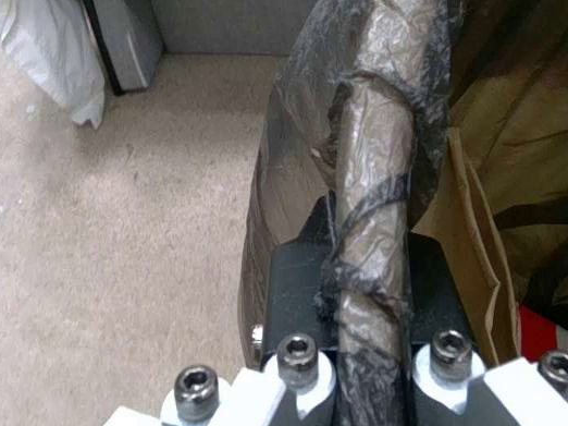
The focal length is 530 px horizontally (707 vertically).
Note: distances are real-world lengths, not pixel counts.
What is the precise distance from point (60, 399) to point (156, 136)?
35.6cm

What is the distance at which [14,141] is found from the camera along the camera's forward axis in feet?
3.04

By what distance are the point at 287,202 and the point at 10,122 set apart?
3.050 ft

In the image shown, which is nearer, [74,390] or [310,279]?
[310,279]

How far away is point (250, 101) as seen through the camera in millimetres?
886

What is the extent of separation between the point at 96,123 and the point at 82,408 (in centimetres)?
41.5

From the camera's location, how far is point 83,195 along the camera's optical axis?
0.83 metres

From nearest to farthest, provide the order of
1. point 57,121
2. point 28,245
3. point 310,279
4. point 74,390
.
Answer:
point 310,279 → point 74,390 → point 28,245 → point 57,121

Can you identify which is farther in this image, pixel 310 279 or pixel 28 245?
pixel 28 245

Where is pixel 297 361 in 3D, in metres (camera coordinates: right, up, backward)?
(0.003, -0.021, -0.100)

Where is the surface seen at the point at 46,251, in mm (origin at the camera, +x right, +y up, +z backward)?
(-340, -41, -776)

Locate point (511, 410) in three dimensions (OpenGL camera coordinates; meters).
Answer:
(0.035, -0.023, -0.081)

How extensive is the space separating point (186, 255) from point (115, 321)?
0.11 m

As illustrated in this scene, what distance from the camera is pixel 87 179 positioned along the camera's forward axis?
0.85m

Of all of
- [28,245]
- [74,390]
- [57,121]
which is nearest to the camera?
[74,390]

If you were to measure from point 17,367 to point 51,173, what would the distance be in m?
0.28

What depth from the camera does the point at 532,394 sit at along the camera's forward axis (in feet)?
0.27

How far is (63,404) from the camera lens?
63.1 cm

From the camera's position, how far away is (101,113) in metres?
0.92

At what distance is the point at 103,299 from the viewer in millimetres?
710

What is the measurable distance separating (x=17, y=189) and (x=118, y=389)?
371 mm

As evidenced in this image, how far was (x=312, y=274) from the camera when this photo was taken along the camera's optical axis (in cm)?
12.5

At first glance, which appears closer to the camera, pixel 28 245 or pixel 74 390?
pixel 74 390
